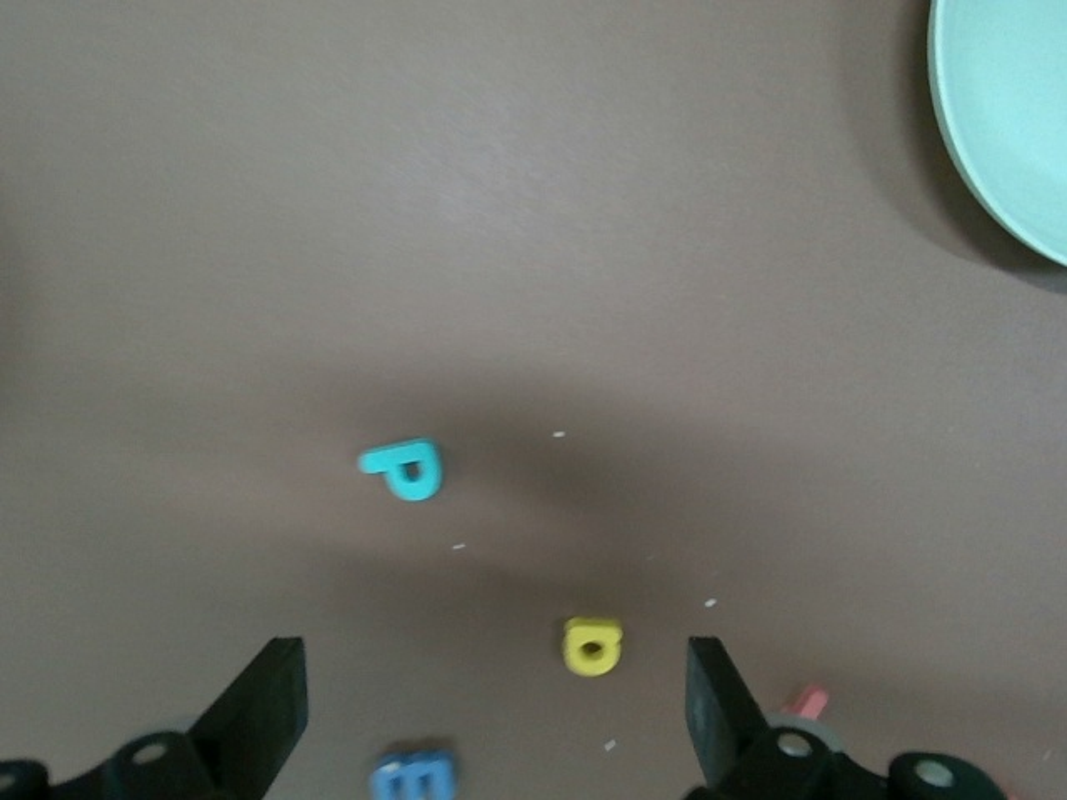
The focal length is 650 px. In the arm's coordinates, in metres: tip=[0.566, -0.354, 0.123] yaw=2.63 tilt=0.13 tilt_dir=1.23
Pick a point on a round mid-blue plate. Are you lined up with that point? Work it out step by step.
Round mid-blue plate: pixel (997, 50)
Going straight down, the gripper lands at: (508, 484)
Error right in the picture: about 0.202 m
Error up in the picture: about 0.177 m
Picture right, in the arm's axes = (cos(yaw), sin(yaw)) = (cos(2.63), sin(2.63)) = (-0.872, 0.490)
Picture up, in the arm's axes = (-sin(yaw), cos(yaw)) = (-0.490, -0.872)
Move = error right * picture right + error up * picture up = 0.202 * (-0.872, 0.490) + 0.177 * (-0.490, -0.872) = (-0.263, -0.055) m
Target = tip + move = (0.566, -0.354) + (-0.263, -0.055) = (0.303, -0.409) m
Length of the move = sqrt((-0.263)^2 + (-0.055)^2) = 0.269 m
Lined up (within 0.02 m)? 0.269 >= 0.02, so no
